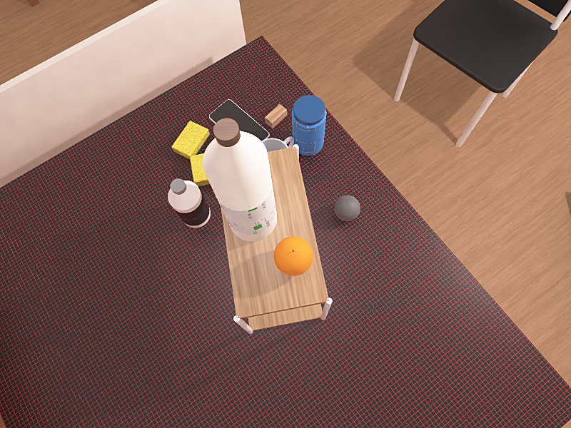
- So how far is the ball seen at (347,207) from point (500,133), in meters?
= 1.520
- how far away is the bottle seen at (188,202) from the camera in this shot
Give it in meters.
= 0.931
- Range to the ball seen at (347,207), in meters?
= 0.992
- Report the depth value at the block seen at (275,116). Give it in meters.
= 1.114
